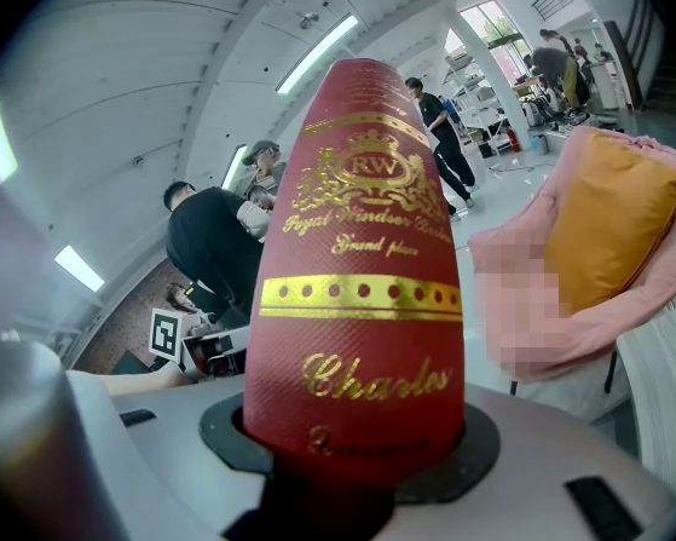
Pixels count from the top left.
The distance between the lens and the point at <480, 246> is 66 centimetres.
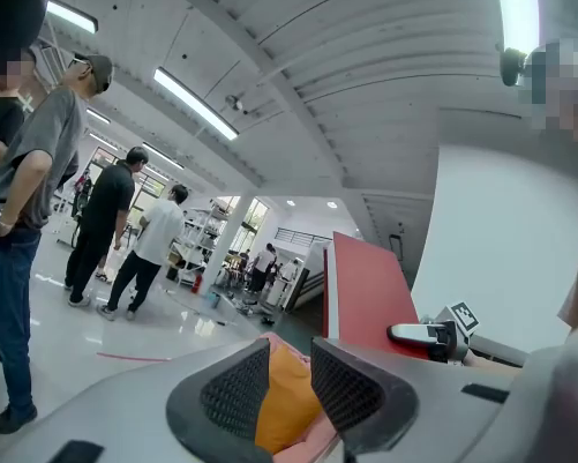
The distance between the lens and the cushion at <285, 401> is 53 centimetres.
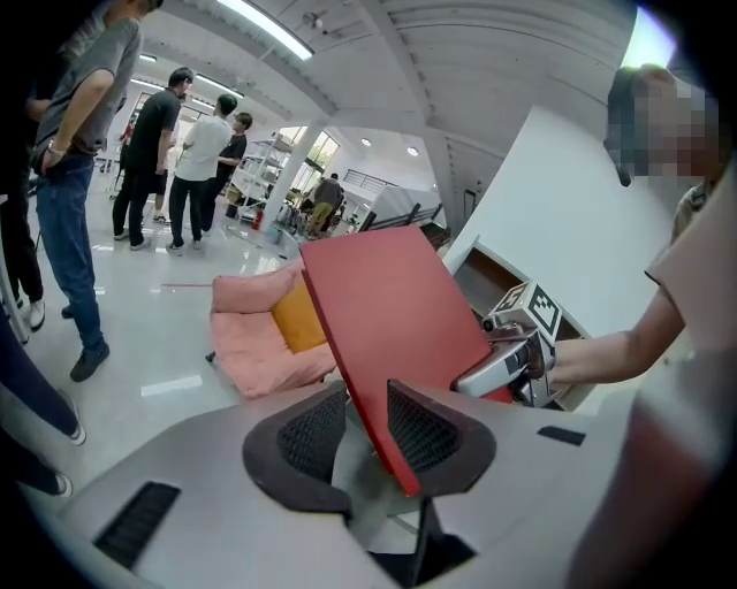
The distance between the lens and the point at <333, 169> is 527 centimetres.
